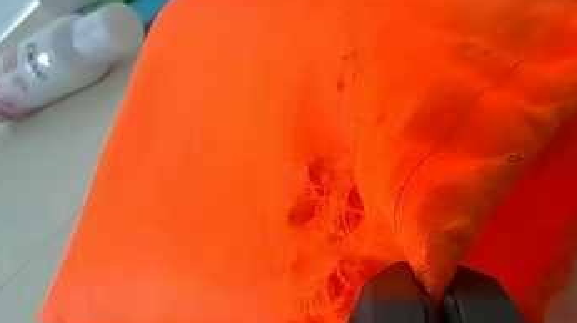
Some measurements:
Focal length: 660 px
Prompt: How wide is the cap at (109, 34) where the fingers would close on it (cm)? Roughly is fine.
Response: around 3 centimetres

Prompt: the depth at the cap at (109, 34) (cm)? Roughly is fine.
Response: around 35 centimetres

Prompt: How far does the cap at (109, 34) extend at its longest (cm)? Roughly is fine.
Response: around 4 centimetres

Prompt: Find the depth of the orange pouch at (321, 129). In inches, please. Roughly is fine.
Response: around 6 inches

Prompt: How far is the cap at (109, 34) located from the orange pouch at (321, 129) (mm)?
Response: around 260 millimetres

